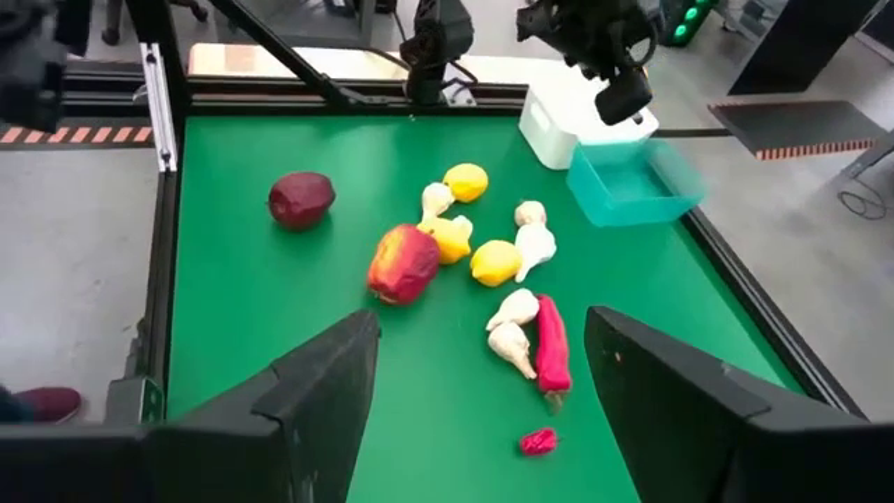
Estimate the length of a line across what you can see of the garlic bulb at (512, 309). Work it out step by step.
True span ≈ 6.2 cm
Edge pixels: (488, 322), (535, 299)
Span in pixels = sqrt((535 - 488)^2 + (322 - 299)^2) = 52 px
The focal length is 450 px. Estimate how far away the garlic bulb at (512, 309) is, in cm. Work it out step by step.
Distance = focal length * true span / span in pixels = 450 * 6.2 / 52 = 53.7 cm
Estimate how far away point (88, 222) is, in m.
1.534
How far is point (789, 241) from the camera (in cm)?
209.8
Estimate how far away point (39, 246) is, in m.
1.446
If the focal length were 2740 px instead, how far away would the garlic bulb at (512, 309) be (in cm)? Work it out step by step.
Distance = focal length * true span / span in pixels = 2740 * 6.2 / 52 = 326.7 cm
